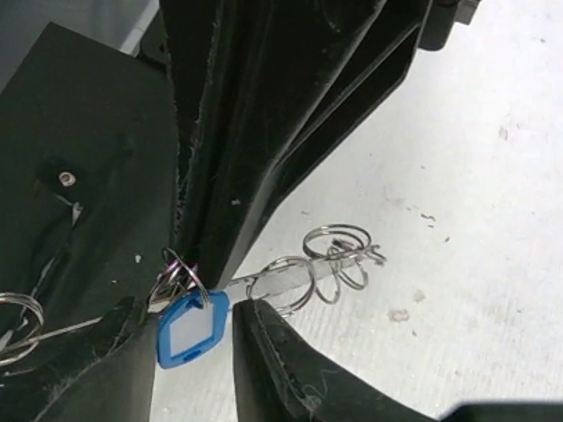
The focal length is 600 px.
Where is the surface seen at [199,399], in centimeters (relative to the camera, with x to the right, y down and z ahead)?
(-3.9, 9.0, 28.1)

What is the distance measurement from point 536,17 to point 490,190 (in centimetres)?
14.8

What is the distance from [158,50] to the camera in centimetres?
35.1

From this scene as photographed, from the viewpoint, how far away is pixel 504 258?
35.5cm

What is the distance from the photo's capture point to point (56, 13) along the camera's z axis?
35.0 cm

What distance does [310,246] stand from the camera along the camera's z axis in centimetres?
32.8

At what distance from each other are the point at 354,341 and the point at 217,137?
21.0 cm

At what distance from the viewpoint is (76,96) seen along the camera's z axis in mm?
329

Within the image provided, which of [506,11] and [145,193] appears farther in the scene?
[506,11]

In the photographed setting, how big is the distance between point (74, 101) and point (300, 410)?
28.8 centimetres

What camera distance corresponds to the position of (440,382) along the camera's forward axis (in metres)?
0.315

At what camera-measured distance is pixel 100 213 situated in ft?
1.002

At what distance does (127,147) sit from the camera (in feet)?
1.064

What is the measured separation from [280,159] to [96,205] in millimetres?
204

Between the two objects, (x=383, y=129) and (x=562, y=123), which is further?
(x=562, y=123)

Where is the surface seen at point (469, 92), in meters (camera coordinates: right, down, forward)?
(0.117, -0.074, 0.399)

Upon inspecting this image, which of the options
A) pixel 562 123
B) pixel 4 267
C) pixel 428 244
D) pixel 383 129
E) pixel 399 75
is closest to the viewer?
pixel 399 75

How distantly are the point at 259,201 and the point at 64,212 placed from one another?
0.641 feet

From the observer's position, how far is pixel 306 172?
16.0 centimetres

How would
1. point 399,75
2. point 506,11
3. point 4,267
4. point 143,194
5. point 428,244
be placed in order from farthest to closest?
point 506,11, point 428,244, point 143,194, point 4,267, point 399,75

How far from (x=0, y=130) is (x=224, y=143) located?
0.231 meters

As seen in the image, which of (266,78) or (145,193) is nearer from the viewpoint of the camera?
(266,78)

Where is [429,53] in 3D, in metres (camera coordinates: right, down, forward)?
(0.093, -0.101, 0.405)
